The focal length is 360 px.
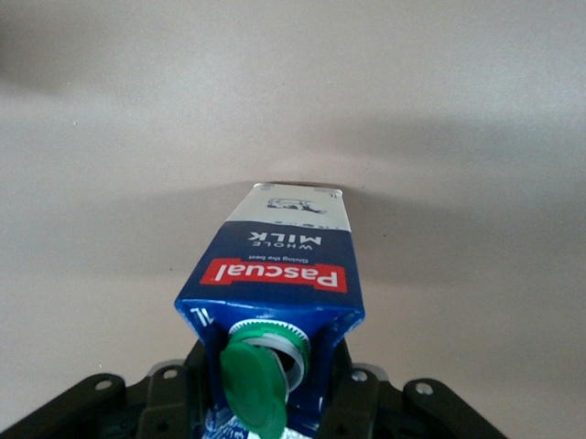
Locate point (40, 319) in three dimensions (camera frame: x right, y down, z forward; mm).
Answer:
(-280, 106, 386)

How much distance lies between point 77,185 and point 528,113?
0.414 m

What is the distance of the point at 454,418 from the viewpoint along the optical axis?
94 mm

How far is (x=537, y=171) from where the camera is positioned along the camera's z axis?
1.030 ft

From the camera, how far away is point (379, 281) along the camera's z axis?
0.353m

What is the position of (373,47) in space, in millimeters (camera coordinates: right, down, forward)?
(64, -145, 290)

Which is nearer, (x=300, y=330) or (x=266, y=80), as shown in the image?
(x=300, y=330)

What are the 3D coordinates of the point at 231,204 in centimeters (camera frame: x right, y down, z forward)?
(-6.1, -1.8, 33.6)

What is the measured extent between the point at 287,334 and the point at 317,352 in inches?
0.59

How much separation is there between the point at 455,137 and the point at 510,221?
97 mm

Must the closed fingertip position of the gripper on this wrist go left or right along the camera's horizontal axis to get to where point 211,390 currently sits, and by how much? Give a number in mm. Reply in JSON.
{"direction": "left", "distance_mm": 22}

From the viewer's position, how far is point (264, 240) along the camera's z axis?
16.9cm

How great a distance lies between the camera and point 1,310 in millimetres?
385

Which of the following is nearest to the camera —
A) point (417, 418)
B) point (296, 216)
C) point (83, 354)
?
point (417, 418)

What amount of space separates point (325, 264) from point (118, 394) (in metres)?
0.086

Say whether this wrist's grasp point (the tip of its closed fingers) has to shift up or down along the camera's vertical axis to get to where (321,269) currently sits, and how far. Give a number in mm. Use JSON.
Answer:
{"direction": "up", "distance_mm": 43}

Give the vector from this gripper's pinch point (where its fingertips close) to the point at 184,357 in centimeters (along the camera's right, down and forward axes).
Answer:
(-11.4, 8.7, 23.1)

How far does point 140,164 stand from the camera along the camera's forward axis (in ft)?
1.079

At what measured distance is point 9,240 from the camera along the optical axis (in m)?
0.359

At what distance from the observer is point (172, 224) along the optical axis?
0.346 meters

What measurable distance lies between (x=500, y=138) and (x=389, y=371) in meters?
0.260

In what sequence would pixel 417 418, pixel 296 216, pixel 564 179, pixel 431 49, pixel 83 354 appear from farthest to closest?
pixel 83 354
pixel 564 179
pixel 431 49
pixel 296 216
pixel 417 418

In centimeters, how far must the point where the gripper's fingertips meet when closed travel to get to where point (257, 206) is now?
9.8

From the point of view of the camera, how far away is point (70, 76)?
0.308 m

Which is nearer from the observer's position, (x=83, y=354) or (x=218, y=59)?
(x=218, y=59)

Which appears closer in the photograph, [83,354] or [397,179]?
[397,179]

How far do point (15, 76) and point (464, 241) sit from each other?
1.426ft
